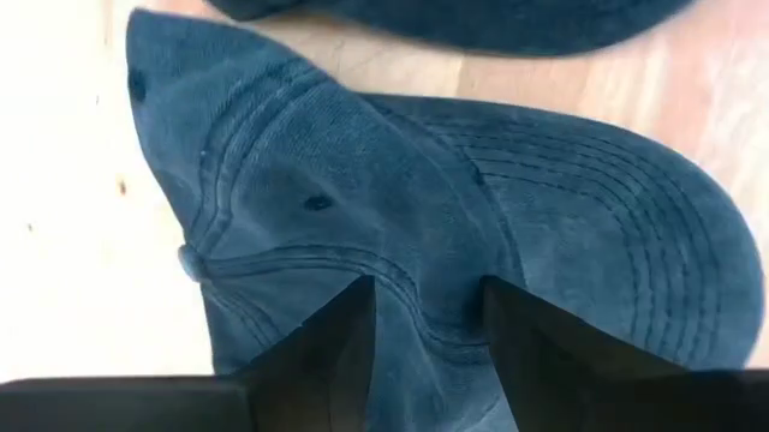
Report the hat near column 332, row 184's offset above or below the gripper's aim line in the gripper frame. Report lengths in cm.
up by 2.6 centimeters

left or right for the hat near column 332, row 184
left

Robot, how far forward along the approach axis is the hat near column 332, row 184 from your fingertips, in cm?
about 1.4 centimeters

